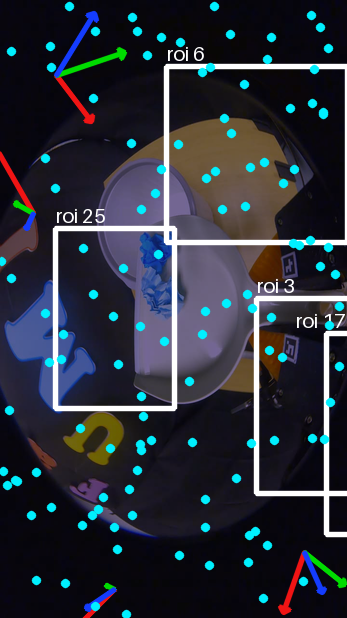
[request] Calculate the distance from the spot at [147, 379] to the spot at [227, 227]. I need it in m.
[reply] 0.440
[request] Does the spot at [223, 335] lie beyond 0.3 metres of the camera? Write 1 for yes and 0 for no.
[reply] 0
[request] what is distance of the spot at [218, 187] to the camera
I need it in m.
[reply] 0.332
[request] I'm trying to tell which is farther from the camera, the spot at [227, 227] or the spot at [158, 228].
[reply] spot at [227, 227]
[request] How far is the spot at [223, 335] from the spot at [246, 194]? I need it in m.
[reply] 0.414
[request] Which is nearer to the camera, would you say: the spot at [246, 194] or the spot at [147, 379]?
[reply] spot at [147, 379]
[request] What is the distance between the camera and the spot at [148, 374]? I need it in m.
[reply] 0.178
